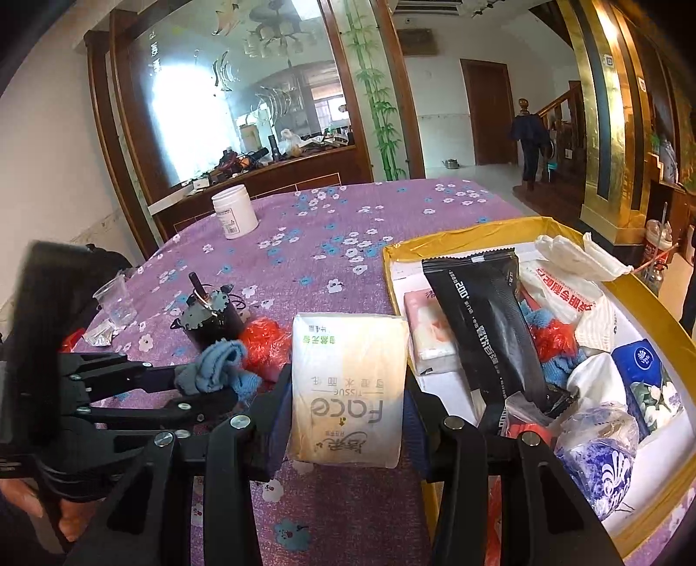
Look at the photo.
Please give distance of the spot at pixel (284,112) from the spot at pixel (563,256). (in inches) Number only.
55.1
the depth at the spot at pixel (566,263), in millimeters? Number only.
157
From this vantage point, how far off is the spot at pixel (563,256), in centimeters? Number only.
15.5
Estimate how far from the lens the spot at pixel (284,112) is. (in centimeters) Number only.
109.3
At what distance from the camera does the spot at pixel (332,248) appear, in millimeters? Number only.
407
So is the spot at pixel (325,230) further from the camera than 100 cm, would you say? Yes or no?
No.
